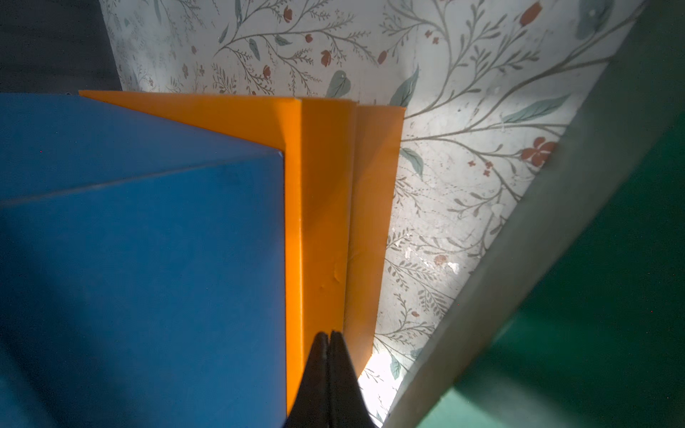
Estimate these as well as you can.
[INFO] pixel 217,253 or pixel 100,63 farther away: pixel 100,63
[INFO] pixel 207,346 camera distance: 0.091 metres
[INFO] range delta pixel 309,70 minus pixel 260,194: 0.126 metres
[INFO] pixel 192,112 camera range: 0.126 metres
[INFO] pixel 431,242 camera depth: 0.195 metres
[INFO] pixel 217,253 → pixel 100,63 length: 0.687 metres
